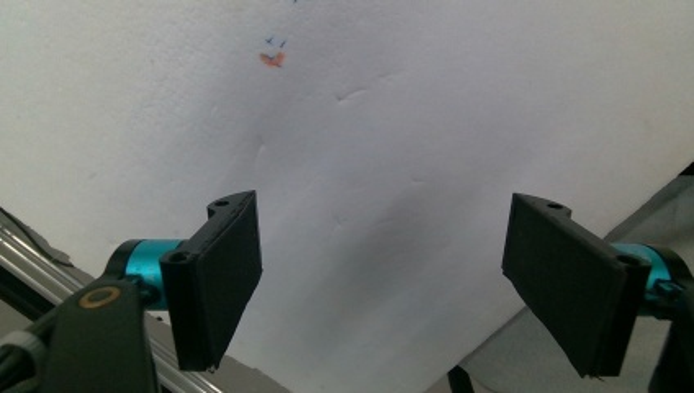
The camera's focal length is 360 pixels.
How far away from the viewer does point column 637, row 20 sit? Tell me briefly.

The distance between the lens and point column 637, row 20 is 11.7 centimetres.

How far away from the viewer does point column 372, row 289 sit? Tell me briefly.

The distance between the lens and point column 372, row 289 is 15.4 centimetres.

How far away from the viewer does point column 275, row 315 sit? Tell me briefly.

The distance between the lens and point column 275, row 315 is 16.2 centimetres.

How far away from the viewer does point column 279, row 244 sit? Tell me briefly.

The distance between the lens and point column 279, row 244 is 15.3 centimetres.

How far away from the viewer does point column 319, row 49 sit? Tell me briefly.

The distance between the lens and point column 319, row 49 is 13.0 centimetres.

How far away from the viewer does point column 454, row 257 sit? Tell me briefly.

The distance between the lens and point column 454, row 257 is 14.6 centimetres.

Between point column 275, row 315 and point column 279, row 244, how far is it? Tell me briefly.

The Euclidean distance from point column 279, row 244 to point column 275, row 315 measures 3.5 centimetres.

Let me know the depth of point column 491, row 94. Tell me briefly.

Along the camera's viewing axis, point column 491, row 94 is 12.8 centimetres out.

